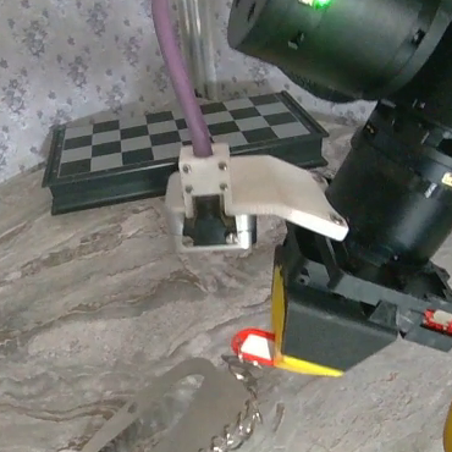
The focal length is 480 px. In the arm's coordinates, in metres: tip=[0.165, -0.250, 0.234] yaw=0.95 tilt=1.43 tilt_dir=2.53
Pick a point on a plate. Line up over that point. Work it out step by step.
Plate: pixel (165, 439)
Going straight down, the gripper lands: below the image
Gap right in the image ≈ -0.046 m
Gap up in the image ≈ 0.139 m
Image right, in the arm's axes = (cos(yaw), sin(yaw)) = (cos(0.95), sin(0.95)) = (0.582, 0.813)
Image up, in the arm's axes = (-sin(yaw), cos(yaw)) = (-0.813, 0.582)
Move = gap right × image right + gap up × image up = -0.046 × (0.582, 0.813) + 0.139 × (-0.813, 0.582) = (-0.140, 0.044) m
Target = tip + move = (0.165, -0.250) + (-0.140, 0.044) = (0.025, -0.206) m
Length of the move = √((-0.140)² + 0.044²) = 0.147 m
Lined up before the move (within 0.02 m)? 0.147 ≥ 0.02, so no
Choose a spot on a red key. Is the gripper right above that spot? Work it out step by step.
Red key: pixel (253, 345)
Going straight down, the gripper lands: below the image
Gap right in the image ≈ 0.017 m
Gap up in the image ≈ 0.135 m
Image right, in the arm's axes = (cos(yaw), sin(yaw)) = (cos(0.95), sin(0.95)) = (0.582, 0.813)
Image up, in the arm's axes = (-sin(yaw), cos(yaw)) = (-0.813, 0.582)
Move = gap right × image right + gap up × image up = 0.017 × (0.582, 0.813) + 0.135 × (-0.813, 0.582) = (-0.100, 0.092) m
Target = tip + move = (0.165, -0.250) + (-0.100, 0.092) = (0.065, -0.158) m
Length of the move = √((-0.100)² + 0.092²) = 0.136 m
Lined up (within 0.02 m)? 0.136 ≥ 0.02, so no
